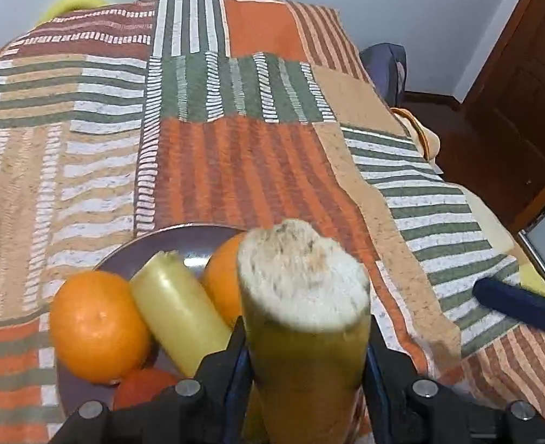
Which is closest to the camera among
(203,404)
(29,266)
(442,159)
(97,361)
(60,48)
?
(203,404)

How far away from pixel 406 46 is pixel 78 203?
173.0 cm

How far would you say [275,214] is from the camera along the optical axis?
0.889 feet

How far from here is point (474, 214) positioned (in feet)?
1.11

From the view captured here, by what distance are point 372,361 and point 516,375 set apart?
238mm

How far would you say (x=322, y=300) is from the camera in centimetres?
6.9

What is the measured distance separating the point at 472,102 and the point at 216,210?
213.2 cm

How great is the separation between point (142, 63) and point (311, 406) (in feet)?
1.28

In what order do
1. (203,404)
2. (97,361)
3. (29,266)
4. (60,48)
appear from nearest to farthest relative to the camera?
(203,404)
(97,361)
(29,266)
(60,48)

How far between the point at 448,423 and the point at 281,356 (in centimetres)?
4.2

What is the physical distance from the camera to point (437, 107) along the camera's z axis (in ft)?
6.14

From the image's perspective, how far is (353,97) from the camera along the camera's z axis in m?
0.42

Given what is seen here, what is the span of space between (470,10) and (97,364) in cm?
209.1

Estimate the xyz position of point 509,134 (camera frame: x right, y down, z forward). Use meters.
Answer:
(1.389, -0.549, 1.574)

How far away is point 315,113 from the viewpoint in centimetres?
37.2

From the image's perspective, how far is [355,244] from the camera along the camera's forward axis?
0.26 metres

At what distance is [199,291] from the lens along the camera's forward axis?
16.2 cm

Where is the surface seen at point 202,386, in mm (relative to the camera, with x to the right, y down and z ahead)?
(-18, 40, 74)

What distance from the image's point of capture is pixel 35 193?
0.24 meters

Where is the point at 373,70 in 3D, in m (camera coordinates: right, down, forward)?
(0.403, -0.638, 1.241)

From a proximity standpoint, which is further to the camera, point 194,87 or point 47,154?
point 194,87

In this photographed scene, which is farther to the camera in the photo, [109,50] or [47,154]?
[109,50]

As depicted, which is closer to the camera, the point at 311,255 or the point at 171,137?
the point at 311,255
